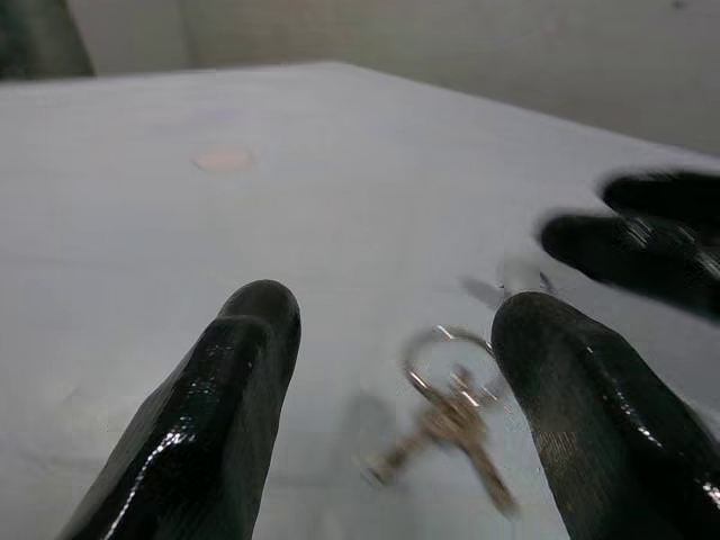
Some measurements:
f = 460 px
Give the depth of the keys at (456,417) relative to the camera.
A) 0.173 m B) 0.367 m
A) 0.173 m
Give the depth of the surface at (132,267) relative to the camera.
A) 0.115 m B) 0.248 m C) 0.169 m D) 0.079 m
B) 0.248 m
Give the depth of the surface at (384,170) relative to the camera.
A) 0.211 m B) 0.696 m C) 0.383 m
C) 0.383 m
Give the depth of the surface at (315,25) relative to the camera.
A) 0.970 m B) 1.406 m
A) 0.970 m
Give the depth of the surface at (151,154) relative to the camera.
A) 0.864 m B) 0.393 m C) 0.582 m
B) 0.393 m
